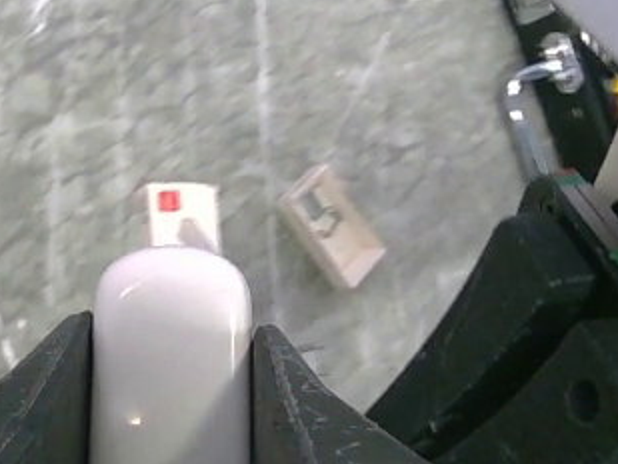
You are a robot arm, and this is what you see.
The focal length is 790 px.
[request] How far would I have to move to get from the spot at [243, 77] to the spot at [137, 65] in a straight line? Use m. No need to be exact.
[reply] 0.06
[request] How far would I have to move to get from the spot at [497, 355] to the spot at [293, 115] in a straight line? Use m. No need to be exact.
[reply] 0.25
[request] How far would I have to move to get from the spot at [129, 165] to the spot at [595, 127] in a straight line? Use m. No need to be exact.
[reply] 0.29
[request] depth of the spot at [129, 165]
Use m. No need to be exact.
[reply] 0.32
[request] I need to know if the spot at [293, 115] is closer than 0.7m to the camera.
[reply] Yes.
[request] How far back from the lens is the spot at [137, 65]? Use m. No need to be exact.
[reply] 0.33
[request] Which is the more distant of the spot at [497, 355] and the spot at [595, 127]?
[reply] spot at [595, 127]
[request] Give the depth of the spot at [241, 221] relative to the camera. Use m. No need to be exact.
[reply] 0.35
